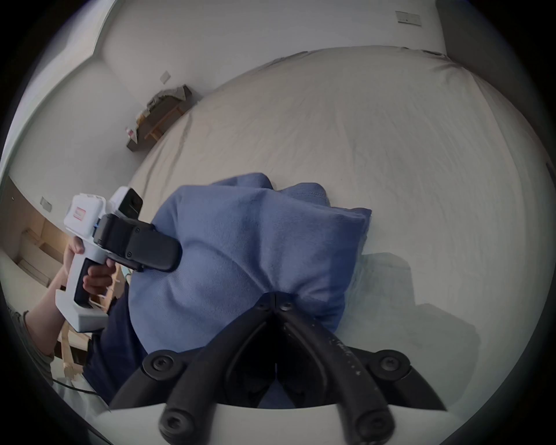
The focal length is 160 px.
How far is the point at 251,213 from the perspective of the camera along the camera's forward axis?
4.68 inches

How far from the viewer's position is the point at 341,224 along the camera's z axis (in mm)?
93

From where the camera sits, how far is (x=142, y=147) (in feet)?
5.284

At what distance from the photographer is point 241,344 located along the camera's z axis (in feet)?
0.182

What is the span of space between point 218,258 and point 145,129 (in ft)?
5.827

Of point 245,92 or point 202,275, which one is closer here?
point 202,275

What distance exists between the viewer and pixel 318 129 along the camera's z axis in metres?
0.183

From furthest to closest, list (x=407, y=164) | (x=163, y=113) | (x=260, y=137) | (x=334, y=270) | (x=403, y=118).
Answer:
1. (x=163, y=113)
2. (x=260, y=137)
3. (x=403, y=118)
4. (x=407, y=164)
5. (x=334, y=270)

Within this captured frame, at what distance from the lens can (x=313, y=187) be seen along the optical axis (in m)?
0.139

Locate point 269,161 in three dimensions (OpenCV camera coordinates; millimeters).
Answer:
(-11, -74, 190)

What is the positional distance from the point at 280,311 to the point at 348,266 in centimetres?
5.0

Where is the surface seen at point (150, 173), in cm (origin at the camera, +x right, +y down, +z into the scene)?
(-47.1, -18.3, 47.2)

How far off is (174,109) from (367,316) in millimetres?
1776

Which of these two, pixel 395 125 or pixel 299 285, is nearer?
pixel 299 285

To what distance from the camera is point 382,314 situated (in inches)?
3.56

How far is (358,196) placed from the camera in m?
0.129

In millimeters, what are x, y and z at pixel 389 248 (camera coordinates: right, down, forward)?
(85, 20, 106)

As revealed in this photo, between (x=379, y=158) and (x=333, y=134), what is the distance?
2.55 inches

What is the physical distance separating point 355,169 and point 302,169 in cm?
5.4

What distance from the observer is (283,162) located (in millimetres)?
178

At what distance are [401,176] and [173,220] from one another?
8.99 inches

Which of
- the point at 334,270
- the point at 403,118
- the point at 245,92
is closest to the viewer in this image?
the point at 334,270

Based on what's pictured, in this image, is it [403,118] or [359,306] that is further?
[403,118]
